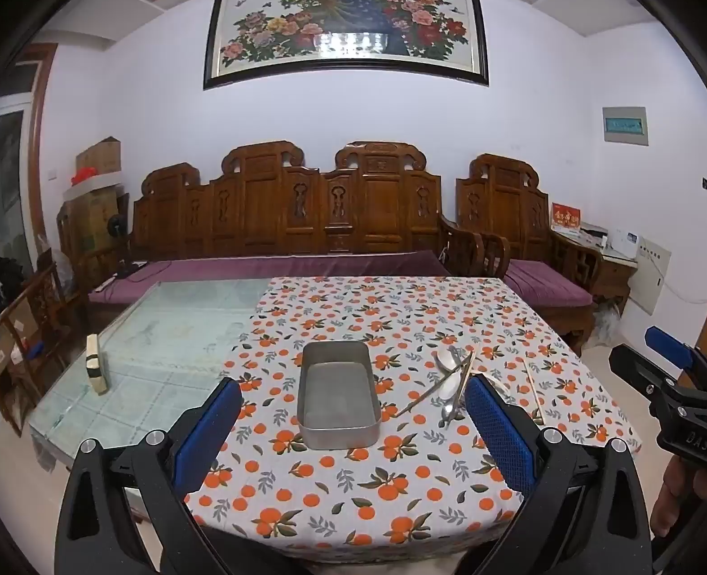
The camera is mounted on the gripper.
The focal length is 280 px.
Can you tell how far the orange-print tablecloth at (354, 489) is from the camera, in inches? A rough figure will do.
About 12 inches from the camera.
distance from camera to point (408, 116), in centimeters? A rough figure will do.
Maybe 139 centimeters.
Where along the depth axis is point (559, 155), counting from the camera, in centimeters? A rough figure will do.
That's 139 centimeters.
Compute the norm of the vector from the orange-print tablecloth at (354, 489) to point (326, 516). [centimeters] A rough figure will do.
~6 centimeters
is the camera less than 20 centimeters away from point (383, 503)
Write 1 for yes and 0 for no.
0
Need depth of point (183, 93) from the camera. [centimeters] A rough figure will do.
126 centimeters from the camera.
